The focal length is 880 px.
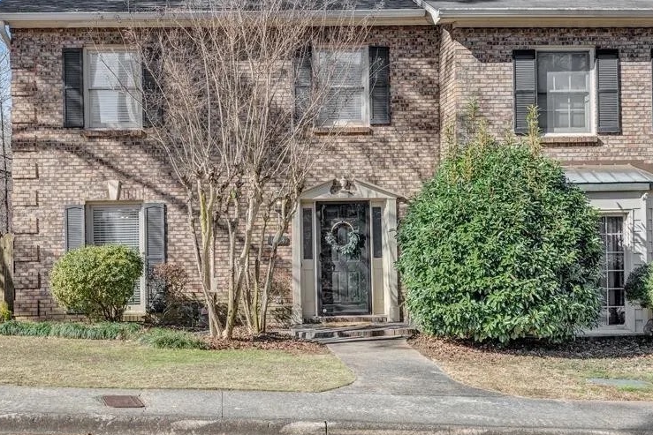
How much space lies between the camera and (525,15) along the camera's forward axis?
14.4 meters

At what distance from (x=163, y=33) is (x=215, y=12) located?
1.25 meters

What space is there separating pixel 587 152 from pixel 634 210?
1242 mm

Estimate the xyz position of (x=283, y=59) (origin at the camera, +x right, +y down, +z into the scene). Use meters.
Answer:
(-0.61, -2.22, 12.37)

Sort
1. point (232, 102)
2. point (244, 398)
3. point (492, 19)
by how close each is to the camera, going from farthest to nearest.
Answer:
point (492, 19)
point (232, 102)
point (244, 398)

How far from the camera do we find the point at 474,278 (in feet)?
40.4

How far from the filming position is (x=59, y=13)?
14.2m

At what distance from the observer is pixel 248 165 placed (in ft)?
40.7

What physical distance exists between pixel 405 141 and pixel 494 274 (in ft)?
12.3

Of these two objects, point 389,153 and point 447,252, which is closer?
point 447,252

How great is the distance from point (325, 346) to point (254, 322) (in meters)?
1.14

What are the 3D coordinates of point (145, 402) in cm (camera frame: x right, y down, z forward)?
(-167, 171, 798)

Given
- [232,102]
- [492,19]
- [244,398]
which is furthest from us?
[492,19]

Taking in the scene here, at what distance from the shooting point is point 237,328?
45.2 ft

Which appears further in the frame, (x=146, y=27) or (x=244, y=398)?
(x=146, y=27)

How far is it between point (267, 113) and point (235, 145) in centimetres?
68

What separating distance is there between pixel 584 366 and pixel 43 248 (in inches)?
347

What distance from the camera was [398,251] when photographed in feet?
49.4

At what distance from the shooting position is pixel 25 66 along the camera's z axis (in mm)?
14577

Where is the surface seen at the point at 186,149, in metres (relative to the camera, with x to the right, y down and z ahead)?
(-2.04, -0.99, 12.76)

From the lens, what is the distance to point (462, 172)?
1313 cm

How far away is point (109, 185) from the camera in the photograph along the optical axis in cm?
1469

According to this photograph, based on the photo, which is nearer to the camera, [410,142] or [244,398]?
[244,398]
